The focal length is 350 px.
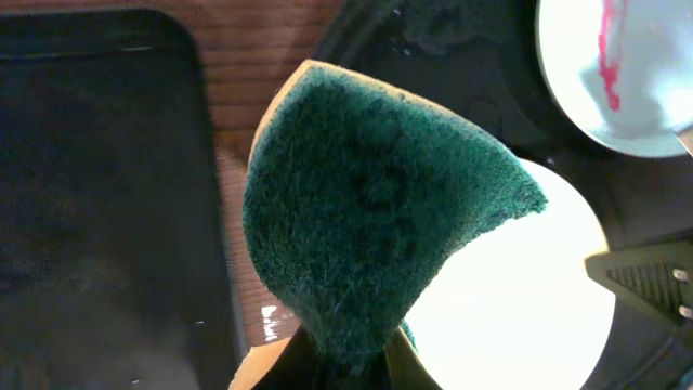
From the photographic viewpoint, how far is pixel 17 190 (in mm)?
191

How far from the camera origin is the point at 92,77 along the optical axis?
0.193m

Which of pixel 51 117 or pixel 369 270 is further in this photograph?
pixel 51 117

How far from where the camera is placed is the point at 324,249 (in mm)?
69

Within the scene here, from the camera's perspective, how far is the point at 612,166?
0.255m

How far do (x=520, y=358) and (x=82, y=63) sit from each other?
342mm

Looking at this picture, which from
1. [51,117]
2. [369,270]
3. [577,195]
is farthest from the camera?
[577,195]

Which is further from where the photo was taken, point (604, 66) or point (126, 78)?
point (604, 66)

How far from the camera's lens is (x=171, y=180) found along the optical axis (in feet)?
0.668

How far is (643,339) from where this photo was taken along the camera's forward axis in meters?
0.272

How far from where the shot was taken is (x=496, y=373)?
0.257 meters

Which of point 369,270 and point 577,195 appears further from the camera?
point 577,195

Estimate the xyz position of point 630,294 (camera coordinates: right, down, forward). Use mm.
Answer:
(176, 62, 217)

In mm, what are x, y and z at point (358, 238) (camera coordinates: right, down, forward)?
(2, 8, 69)

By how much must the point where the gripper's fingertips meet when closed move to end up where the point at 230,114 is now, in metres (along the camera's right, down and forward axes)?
(-0.069, -0.082, 0.112)

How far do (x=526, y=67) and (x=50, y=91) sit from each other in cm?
29.0

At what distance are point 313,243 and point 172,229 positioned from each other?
0.547 feet

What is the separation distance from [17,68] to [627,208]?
0.399 metres

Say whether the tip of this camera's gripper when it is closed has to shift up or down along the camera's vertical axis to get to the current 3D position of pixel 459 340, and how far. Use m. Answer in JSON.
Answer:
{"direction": "down", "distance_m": 0.071}

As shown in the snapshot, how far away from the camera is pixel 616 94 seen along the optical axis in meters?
0.242

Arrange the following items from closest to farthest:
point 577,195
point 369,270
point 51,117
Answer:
point 369,270 → point 51,117 → point 577,195

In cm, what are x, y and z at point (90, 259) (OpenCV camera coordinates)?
(-14.8, 3.6, 19.9)

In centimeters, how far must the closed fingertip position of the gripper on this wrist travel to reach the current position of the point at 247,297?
13.8

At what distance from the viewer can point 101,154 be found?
0.644 feet

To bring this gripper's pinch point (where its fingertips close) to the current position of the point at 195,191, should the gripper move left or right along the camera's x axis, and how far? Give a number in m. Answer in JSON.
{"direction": "left", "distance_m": 0.089}
